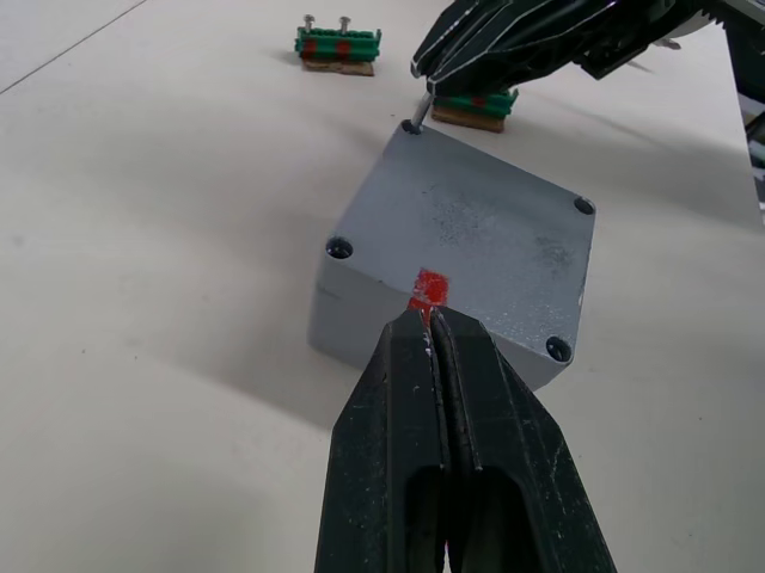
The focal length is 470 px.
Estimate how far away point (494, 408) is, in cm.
6.4
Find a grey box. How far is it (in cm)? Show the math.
Position in the image: (442, 208)
Opposite edges: (330, 237), (585, 277)
Span in the image = sqrt((585 - 330)^2 + (277 - 237)^2) = 258 px
Real span: about 7.8 cm
Depth = focal length * real span / span in the image = 470 * 7.8 / 258 = 14.2 cm
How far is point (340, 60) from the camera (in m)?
0.26
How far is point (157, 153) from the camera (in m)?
0.20
